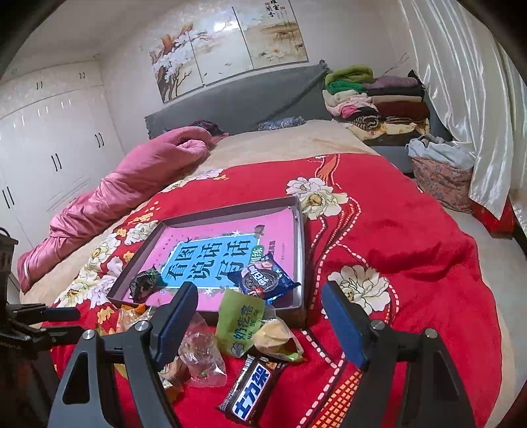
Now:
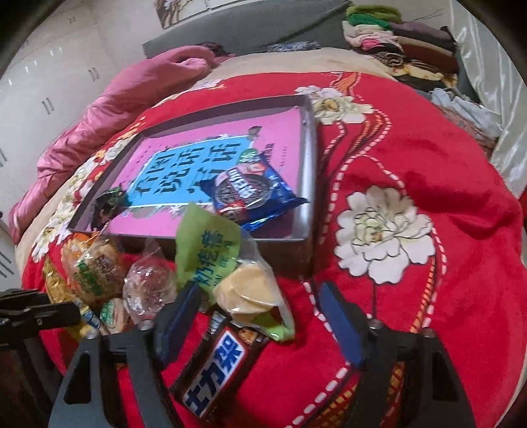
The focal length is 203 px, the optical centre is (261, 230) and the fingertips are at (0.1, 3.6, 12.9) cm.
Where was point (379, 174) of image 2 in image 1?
[349, 257]
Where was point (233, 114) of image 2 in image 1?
[240, 213]
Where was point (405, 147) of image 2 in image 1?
[369, 230]
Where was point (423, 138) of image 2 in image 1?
[385, 218]
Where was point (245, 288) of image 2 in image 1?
[271, 333]
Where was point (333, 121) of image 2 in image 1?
[317, 216]
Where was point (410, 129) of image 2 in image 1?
[376, 212]
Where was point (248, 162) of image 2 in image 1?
[261, 260]
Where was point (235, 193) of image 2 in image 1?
[255, 282]
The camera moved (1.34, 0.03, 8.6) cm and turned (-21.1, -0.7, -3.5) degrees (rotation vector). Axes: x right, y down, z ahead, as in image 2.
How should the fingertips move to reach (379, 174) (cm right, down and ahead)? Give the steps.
In image 1: (349, 257)
Lens distortion: too large to triangulate
Depth by eye ≈ 14.2 cm
Right of the camera ≈ 9.8 cm
Down from the camera ≈ -4.6 cm
From the fingertips = (right, down, depth) − fingertips = (9.8, -4.6, 14.2) − (0.1, 3.6, 12.9) = (9.7, -8.2, 1.3) cm
Between the fingers? no
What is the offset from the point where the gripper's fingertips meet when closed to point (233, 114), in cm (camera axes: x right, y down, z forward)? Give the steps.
In image 1: (240, 213)
Lens distortion: too large to triangulate
Depth by eye ≈ 26.3 cm
Right of the camera ≈ -4.2 cm
Down from the camera ≈ -17.2 cm
From the fingertips = (right, down, depth) − fingertips = (-4.2, -17.2, 26.3) − (0.1, 3.6, 12.9) = (-4.3, -20.8, 13.4) cm
Between the fingers? no
